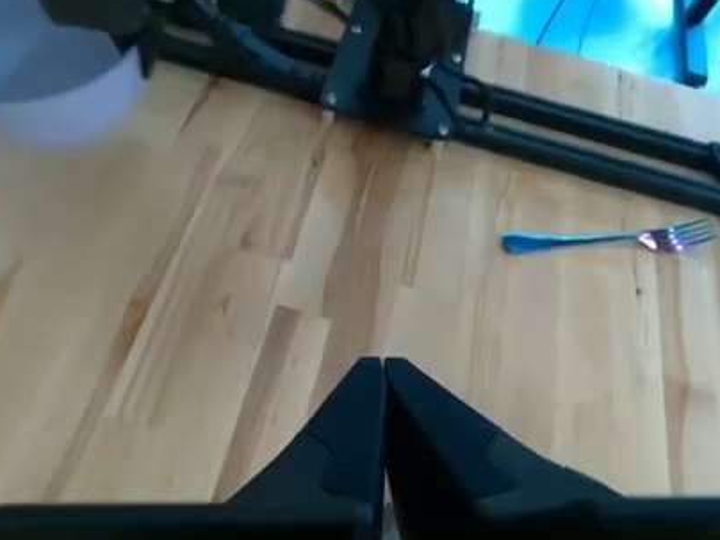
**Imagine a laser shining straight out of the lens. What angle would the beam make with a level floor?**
Approx. 57 degrees

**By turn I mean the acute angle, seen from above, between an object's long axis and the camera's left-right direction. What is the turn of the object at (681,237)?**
Approx. 12 degrees

